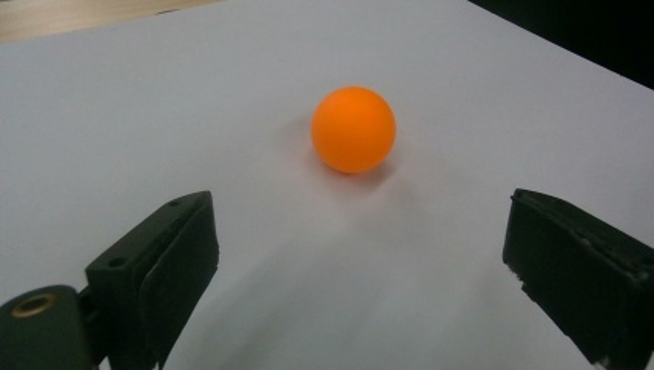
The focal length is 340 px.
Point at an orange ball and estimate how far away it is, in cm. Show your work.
Position in the image: (352, 124)
Edges: (353, 87), (353, 171)
Size in pixels = 171 - 87 = 84 px
Physical size ≈ 3.8 cm
Depth = focal length × physical size / size in pixels = 340 × 3.8 / 84 = 15.4 cm
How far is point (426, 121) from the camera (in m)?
0.20
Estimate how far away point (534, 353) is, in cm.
12.5
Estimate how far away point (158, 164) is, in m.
0.15
